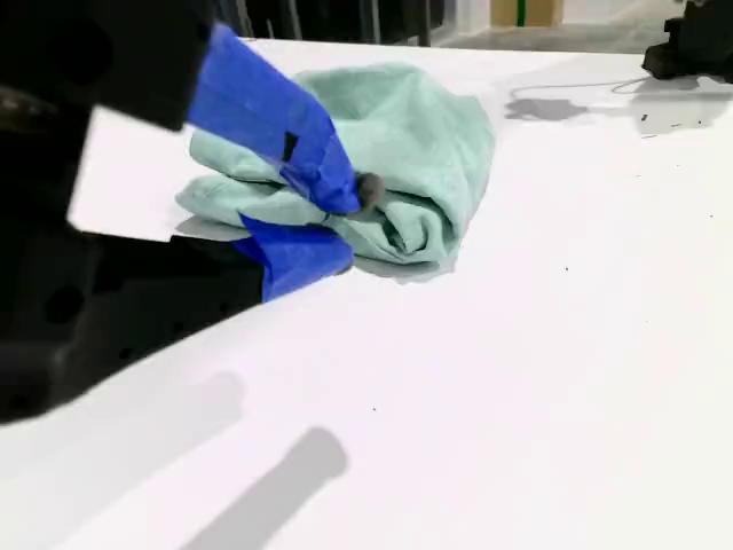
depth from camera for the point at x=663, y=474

~4.1 inches

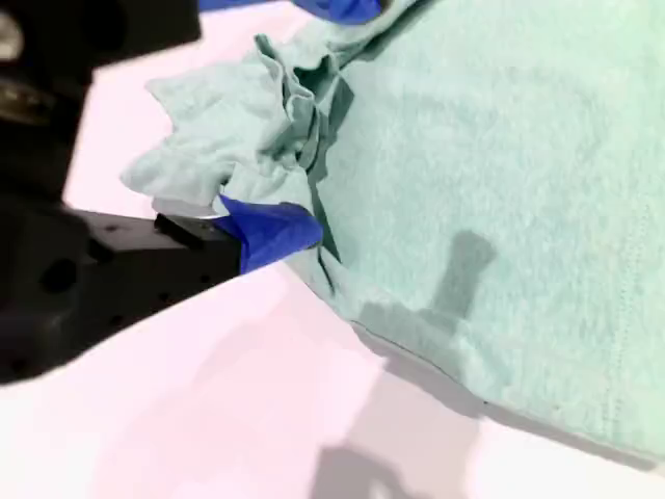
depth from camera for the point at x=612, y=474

~3.8 inches

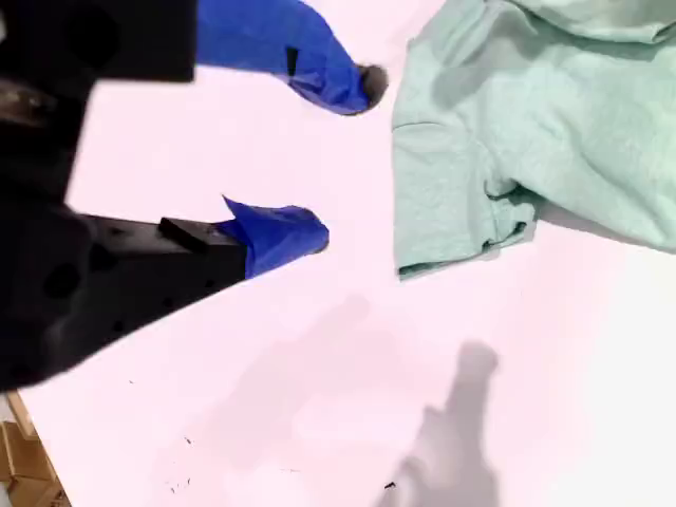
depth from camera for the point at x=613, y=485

~4.4 inches

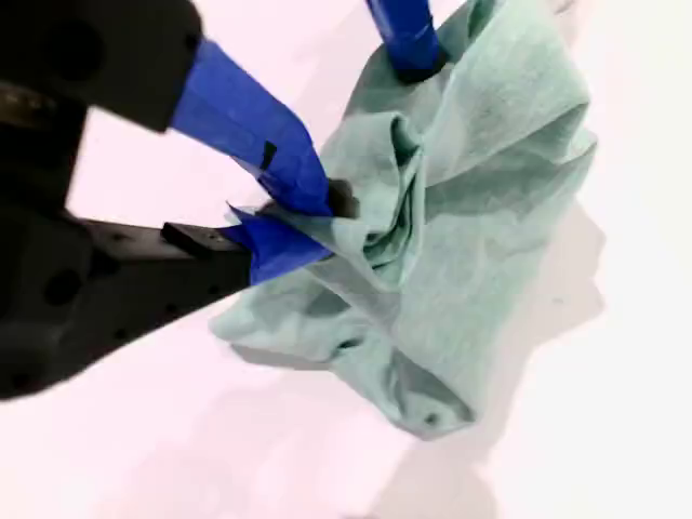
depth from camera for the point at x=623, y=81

~5.2 inches

